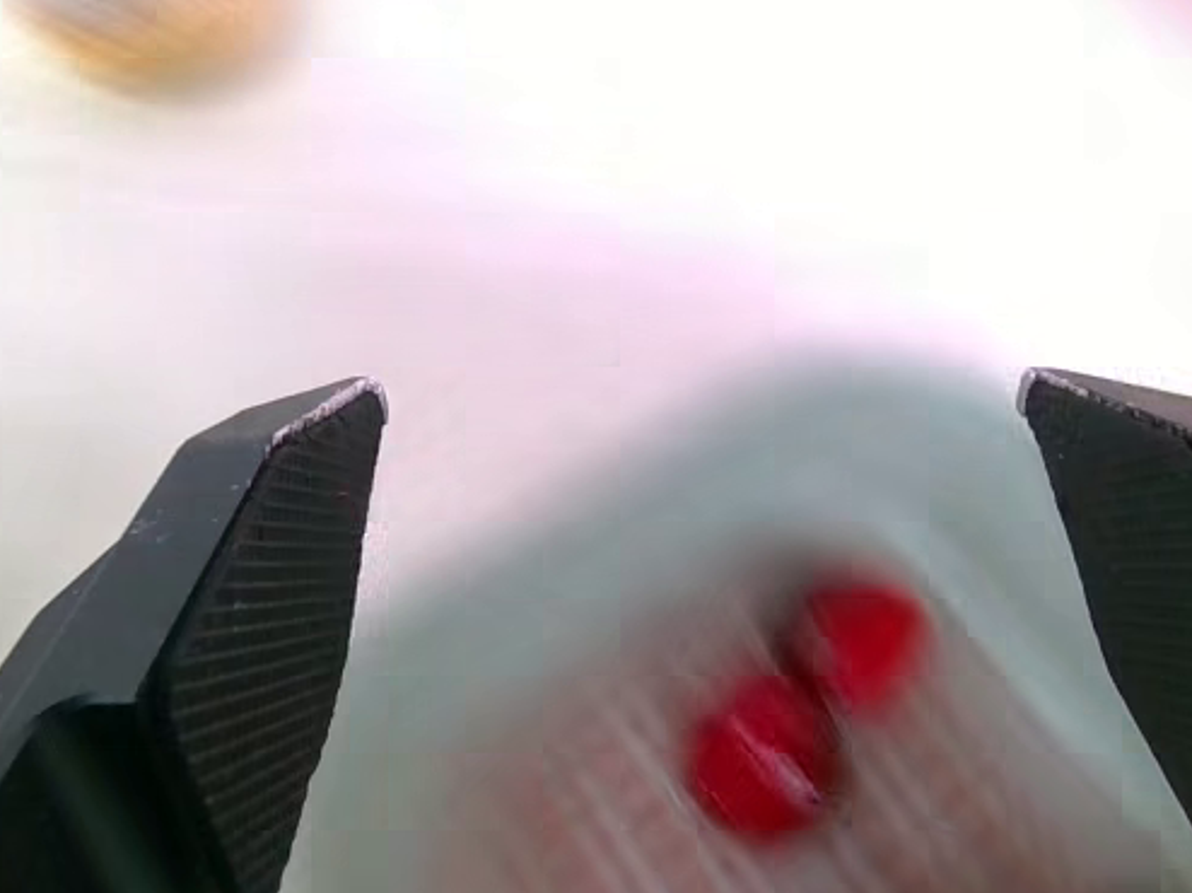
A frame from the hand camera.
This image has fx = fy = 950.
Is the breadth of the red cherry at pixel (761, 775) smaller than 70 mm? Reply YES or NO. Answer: YES
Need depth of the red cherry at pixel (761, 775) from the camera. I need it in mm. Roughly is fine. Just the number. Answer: 197
